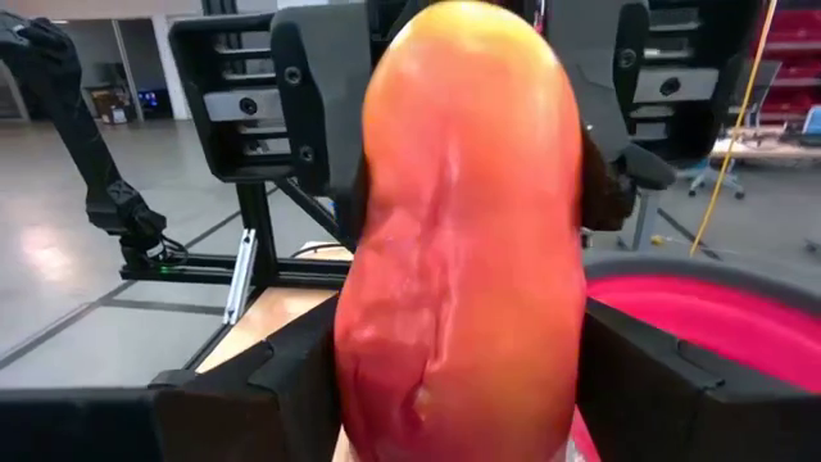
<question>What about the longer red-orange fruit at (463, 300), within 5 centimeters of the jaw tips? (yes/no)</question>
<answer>Yes</answer>
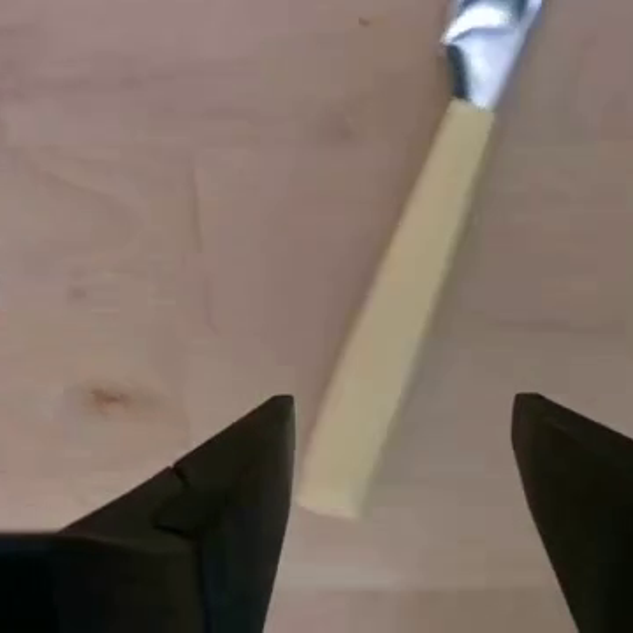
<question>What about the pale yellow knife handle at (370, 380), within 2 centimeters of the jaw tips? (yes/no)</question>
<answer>No</answer>
